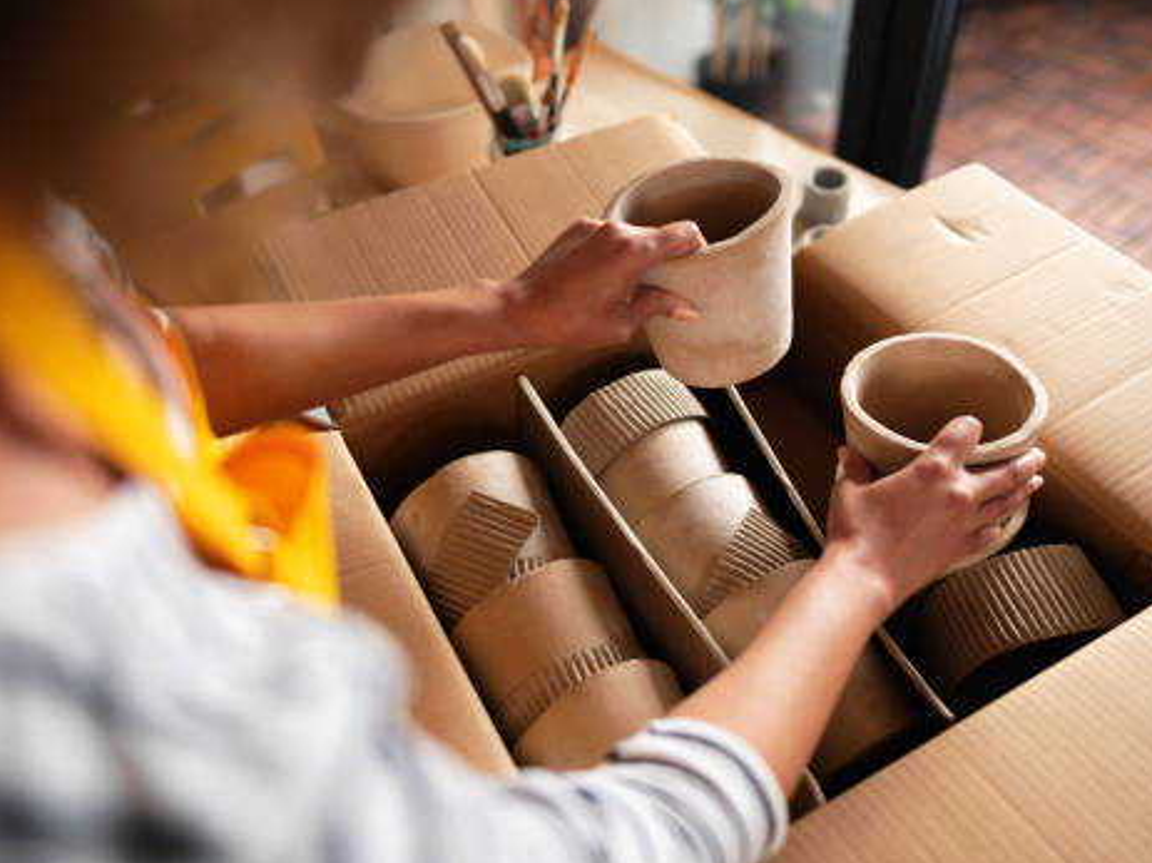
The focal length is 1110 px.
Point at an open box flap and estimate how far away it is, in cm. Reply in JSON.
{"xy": [464, 237], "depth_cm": 71.1}
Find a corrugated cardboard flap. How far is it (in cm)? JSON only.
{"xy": [1098, 356], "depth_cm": 59.3}
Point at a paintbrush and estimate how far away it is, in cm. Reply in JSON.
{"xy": [588, 33], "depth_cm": 85.4}
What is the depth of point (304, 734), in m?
0.275
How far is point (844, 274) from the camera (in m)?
0.664
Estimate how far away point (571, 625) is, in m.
0.552
